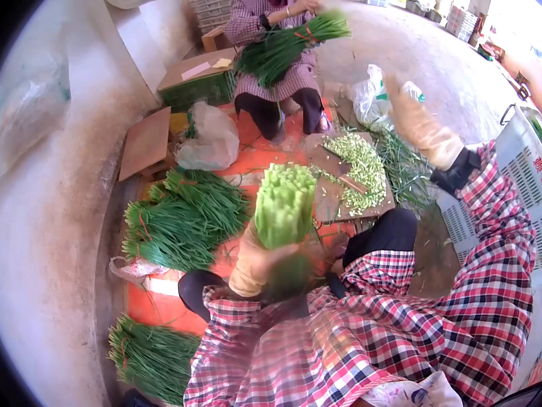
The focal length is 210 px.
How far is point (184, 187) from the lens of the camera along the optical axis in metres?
0.94

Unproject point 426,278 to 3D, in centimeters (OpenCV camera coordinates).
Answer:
(71.1, 35.5, 72.2)

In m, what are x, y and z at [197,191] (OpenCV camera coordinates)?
(-0.327, -0.054, 0.890)

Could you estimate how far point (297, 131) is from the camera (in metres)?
1.10

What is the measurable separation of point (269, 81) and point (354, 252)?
770 millimetres

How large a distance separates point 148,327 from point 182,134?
1.13 m

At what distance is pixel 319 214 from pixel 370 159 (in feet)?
1.09

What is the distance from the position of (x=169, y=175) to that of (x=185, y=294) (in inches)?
28.77

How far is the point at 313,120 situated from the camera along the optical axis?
0.97 metres

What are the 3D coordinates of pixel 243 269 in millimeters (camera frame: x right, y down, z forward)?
(-48, 113, 342)

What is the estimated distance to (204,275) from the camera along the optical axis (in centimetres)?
45.2

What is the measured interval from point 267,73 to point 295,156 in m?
0.45

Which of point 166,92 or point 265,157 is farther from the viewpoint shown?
point 166,92

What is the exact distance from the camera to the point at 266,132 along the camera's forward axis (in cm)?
107.4

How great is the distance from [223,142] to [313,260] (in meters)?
0.72

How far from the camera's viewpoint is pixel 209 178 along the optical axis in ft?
3.28

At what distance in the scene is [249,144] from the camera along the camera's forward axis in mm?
1128

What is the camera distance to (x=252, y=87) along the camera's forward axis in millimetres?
747

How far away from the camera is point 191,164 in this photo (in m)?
0.98
